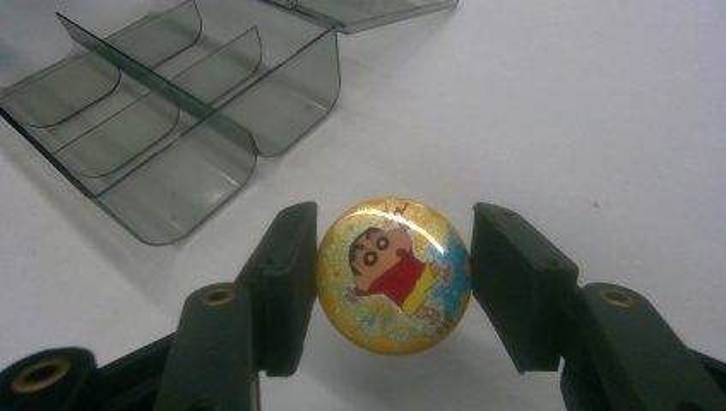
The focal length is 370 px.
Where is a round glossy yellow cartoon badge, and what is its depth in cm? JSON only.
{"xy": [394, 278], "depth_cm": 8.6}
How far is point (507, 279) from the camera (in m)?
0.079
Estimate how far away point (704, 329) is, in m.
0.133
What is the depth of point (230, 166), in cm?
16.4
